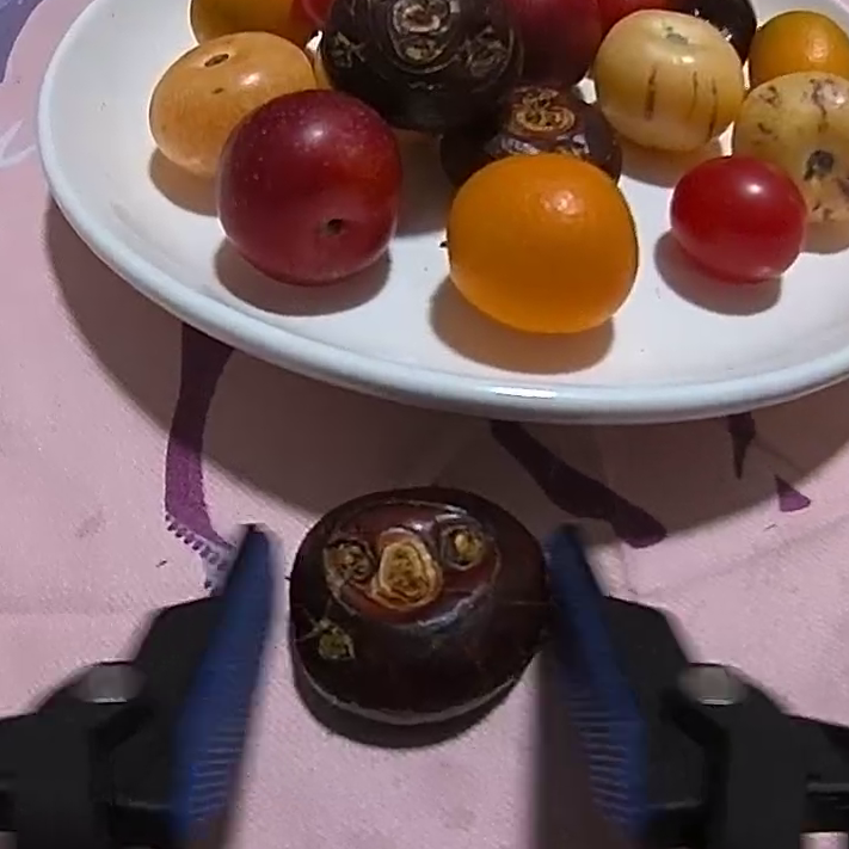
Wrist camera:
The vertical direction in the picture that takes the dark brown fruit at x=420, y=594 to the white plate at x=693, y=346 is up.
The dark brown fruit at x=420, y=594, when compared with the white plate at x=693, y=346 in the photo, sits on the left.
